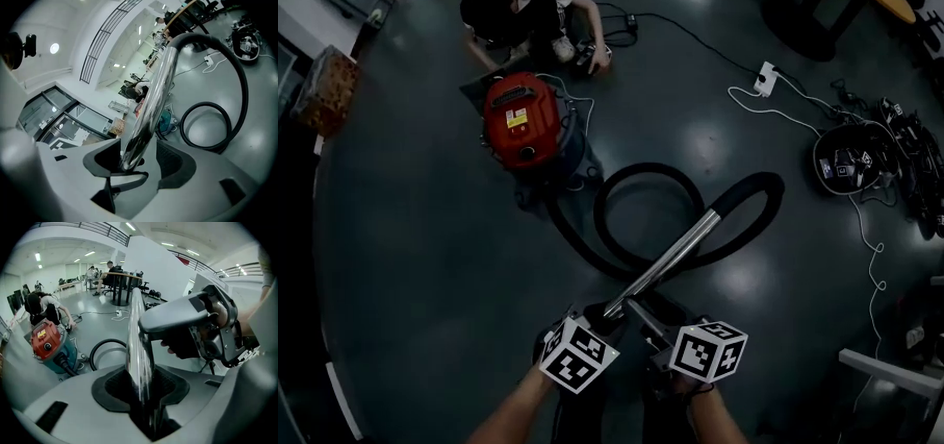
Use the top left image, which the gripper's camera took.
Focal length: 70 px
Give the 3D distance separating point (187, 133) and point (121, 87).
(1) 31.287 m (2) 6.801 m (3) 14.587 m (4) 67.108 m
(2)
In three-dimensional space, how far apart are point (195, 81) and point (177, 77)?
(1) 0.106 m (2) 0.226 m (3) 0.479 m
(3)
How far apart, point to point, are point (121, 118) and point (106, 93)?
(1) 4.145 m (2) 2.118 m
(2)
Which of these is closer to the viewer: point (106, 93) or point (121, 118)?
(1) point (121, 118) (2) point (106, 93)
(1)
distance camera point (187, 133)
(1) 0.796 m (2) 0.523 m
(2)
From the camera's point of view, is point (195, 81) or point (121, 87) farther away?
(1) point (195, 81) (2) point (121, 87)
(2)
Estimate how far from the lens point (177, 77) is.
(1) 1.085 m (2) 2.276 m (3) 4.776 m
(1)
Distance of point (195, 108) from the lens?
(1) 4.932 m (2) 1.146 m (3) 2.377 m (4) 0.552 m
(4)
